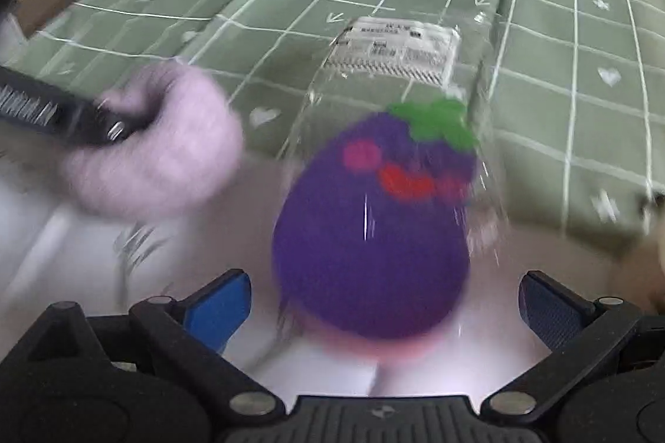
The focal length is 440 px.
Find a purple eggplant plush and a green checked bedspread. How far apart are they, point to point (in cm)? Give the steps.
Purple eggplant plush: pixel (368, 245), depth ≈ 13.9 cm
Green checked bedspread: pixel (617, 90), depth ≈ 24.7 cm
Offset in the image plane ≈ 17.0 cm
Depth offset = 24.7 − 13.9 = 10.8 cm
Distance = √(offset in the image plane² + depth offset²) = √(17.0² + 10.8²) = 20.1 cm
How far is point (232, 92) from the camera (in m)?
0.248
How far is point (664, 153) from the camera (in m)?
0.218
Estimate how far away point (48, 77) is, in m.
0.266
